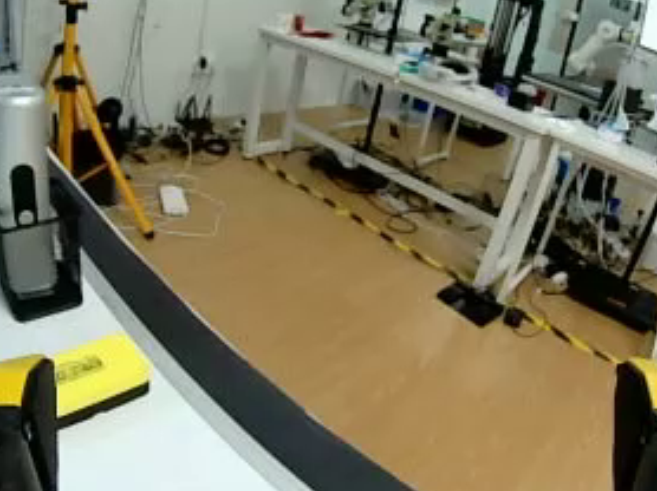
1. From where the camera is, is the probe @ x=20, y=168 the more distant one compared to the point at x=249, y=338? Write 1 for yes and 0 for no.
0
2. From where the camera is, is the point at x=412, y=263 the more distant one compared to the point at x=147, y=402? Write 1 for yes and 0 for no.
1
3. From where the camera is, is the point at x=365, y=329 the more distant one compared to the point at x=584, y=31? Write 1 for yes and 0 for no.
0
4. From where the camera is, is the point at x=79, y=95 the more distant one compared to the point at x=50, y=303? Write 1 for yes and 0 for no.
1
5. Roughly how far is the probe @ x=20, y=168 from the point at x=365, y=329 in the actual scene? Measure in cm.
146
